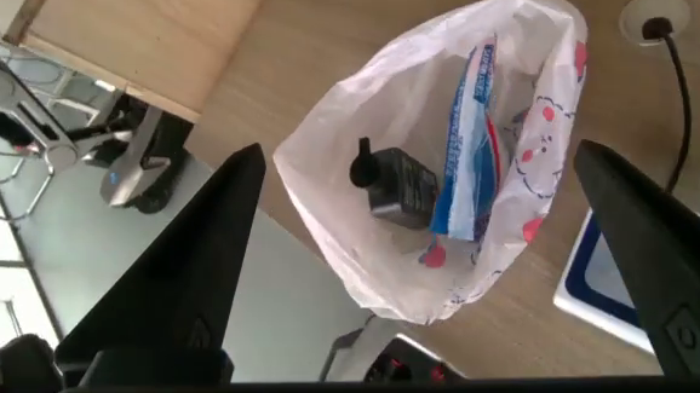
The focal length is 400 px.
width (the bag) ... 0.292 metres.
